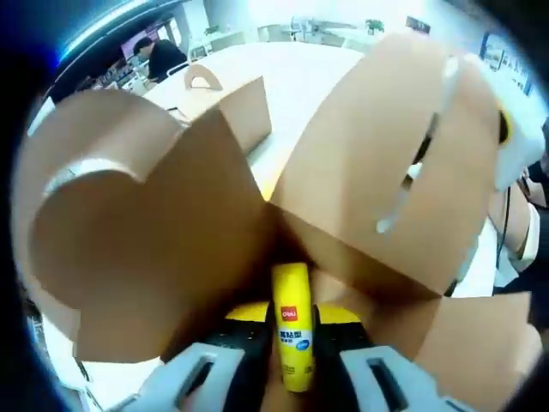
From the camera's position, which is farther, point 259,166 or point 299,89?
point 299,89

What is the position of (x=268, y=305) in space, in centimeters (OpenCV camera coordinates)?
(-1.2, 5.3, 10.5)

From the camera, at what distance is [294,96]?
0.26 metres

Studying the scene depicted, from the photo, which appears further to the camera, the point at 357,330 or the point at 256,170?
the point at 256,170

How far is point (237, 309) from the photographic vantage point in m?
0.10

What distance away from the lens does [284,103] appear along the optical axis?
0.25 meters

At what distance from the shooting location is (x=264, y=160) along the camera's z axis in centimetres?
19.7

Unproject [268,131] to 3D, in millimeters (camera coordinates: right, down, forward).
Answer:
(-24, -113, 211)

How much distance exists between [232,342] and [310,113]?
0.899 ft

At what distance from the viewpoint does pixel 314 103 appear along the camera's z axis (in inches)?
9.58

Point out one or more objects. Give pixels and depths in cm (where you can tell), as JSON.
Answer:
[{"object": "yellow glue stick", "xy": [292, 326]}, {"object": "brown paper box", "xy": [163, 257]}, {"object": "open box", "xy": [244, 104], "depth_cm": 15.0}, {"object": "white table", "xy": [318, 64]}]

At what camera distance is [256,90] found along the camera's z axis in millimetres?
150

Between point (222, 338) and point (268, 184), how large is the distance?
0.488 ft

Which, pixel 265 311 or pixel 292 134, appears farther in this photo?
pixel 292 134

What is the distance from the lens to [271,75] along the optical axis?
0.31 metres

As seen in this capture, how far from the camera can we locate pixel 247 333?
7.2cm

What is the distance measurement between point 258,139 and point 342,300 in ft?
0.64
